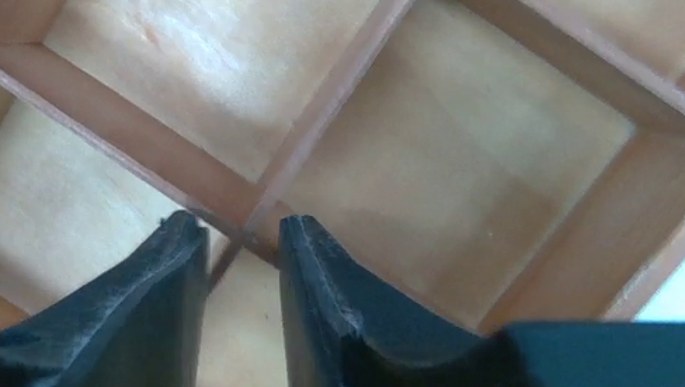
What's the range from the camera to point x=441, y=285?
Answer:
20.5 centimeters.
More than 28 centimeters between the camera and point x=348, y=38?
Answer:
No.
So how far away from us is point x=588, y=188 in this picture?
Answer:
19.9 centimeters.
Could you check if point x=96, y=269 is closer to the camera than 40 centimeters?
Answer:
Yes.
